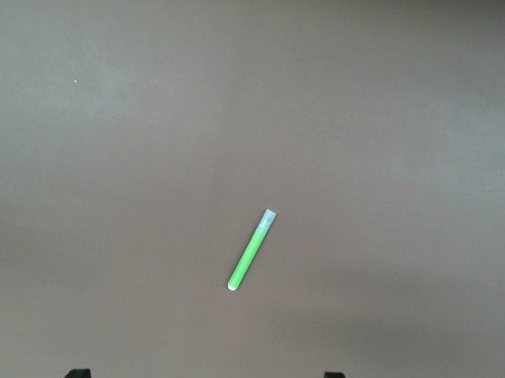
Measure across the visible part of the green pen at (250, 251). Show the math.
Physical size: about 13.3 cm
Edges: (231, 289), (271, 211)
Apparent size = sqrt((271 - 231)^2 + (289 - 211)^2) = 88 px
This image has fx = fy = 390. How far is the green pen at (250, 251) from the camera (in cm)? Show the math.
Distance from the camera = focal length * physical size / apparent size = 390 * 13.3 / 88 = 58.9 cm
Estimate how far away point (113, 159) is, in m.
0.566
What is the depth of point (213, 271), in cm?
59.5
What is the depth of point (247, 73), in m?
0.537
